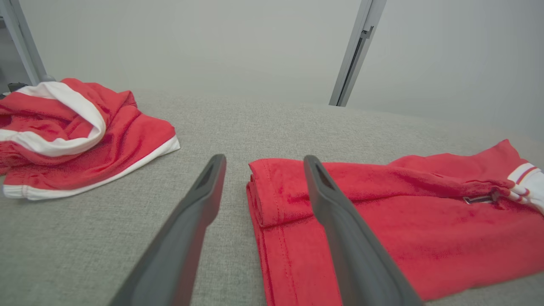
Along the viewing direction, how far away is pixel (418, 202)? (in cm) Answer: 20.1cm.
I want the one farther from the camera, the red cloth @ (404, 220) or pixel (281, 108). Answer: Pixel (281, 108).
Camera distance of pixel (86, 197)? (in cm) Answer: 17.9cm.
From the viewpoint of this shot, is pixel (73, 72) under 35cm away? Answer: Nope.
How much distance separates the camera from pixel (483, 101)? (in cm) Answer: 73.5cm.
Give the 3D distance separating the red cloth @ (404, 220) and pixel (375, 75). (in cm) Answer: 63.9cm.
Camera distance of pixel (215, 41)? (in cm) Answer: 62.9cm.
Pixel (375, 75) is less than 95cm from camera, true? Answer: Yep.
